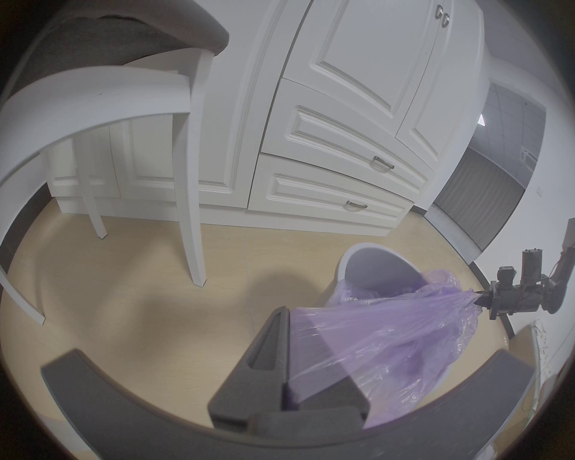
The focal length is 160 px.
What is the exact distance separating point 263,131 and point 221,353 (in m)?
0.491

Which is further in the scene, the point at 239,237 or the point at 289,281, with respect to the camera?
the point at 239,237

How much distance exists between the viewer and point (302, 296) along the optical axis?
1.306 ft

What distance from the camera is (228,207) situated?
46.3cm

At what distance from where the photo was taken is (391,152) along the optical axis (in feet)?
1.422

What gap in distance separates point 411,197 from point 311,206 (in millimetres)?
528

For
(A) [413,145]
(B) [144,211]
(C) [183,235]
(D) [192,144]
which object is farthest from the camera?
(A) [413,145]

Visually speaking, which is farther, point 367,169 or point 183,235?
point 367,169

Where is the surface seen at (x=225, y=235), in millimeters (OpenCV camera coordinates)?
(-198, 17, 477)

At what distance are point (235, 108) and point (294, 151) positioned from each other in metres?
0.180

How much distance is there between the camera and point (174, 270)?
33.3 centimetres

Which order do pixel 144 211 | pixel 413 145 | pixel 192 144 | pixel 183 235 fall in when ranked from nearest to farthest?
pixel 192 144, pixel 183 235, pixel 144 211, pixel 413 145

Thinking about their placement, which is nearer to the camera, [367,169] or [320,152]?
[320,152]

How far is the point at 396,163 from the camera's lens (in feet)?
1.532

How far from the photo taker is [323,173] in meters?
0.447

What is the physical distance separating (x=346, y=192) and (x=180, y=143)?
50.7cm

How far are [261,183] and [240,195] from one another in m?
0.070

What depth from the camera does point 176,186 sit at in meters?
0.176

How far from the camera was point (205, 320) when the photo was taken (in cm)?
27.8

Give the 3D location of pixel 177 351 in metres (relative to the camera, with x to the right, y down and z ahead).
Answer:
(-0.211, 0.232, 0.210)

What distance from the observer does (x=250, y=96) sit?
0.268 metres

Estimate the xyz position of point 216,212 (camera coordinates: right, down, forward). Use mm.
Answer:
(-222, -58, 462)

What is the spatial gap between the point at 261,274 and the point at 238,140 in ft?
1.147
